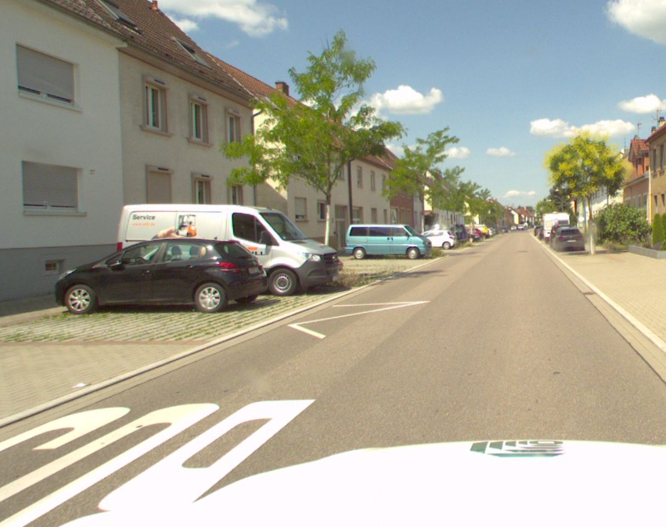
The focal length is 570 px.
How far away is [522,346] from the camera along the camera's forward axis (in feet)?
23.6

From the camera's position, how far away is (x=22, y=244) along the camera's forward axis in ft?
54.7

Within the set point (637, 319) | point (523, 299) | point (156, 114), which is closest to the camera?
point (637, 319)

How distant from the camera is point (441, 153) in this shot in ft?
105

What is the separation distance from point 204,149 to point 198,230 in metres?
9.52

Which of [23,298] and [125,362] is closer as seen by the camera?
[125,362]

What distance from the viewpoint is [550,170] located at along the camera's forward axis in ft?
88.5

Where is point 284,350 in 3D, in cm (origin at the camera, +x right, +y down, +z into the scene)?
(-54, 118, 853)

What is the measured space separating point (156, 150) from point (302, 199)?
41.4 feet

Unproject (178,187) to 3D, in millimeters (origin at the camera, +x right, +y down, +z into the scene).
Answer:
(-5053, -2702, 22705)

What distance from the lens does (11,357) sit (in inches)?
384

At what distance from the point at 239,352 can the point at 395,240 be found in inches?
890

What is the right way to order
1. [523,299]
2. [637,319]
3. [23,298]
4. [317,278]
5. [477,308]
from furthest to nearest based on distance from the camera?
[23,298], [317,278], [523,299], [477,308], [637,319]

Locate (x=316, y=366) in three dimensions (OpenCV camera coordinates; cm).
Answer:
(-11, 119, 719)

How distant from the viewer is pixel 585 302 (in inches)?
417

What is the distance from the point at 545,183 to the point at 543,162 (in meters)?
1.00

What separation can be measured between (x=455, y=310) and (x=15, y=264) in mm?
11098

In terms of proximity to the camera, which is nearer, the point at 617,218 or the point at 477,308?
the point at 477,308

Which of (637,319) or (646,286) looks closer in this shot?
(637,319)

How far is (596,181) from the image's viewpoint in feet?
85.6

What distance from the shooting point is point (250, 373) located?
7.26m

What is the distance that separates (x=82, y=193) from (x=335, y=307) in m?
9.03

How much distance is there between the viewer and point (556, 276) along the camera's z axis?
16518 millimetres
